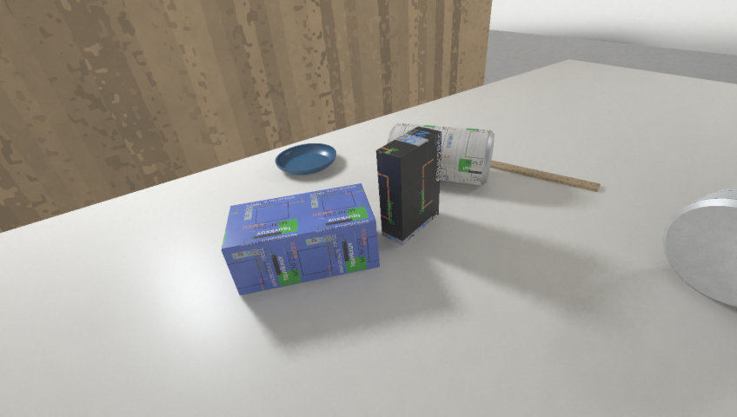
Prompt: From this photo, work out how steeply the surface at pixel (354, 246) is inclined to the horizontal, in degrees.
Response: 90°

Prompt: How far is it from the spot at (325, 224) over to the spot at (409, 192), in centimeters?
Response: 9 cm

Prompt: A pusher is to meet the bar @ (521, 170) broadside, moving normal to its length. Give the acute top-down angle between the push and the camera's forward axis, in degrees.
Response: 36°

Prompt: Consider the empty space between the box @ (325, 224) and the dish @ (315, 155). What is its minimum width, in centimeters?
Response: 13 cm

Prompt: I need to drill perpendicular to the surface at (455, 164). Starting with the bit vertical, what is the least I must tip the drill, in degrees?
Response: 83°

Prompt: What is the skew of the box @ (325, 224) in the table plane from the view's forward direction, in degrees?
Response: 81°

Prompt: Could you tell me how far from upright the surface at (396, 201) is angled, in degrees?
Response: 0°

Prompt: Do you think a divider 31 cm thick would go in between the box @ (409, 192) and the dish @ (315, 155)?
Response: no

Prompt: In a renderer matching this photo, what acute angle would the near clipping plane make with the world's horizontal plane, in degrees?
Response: 56°

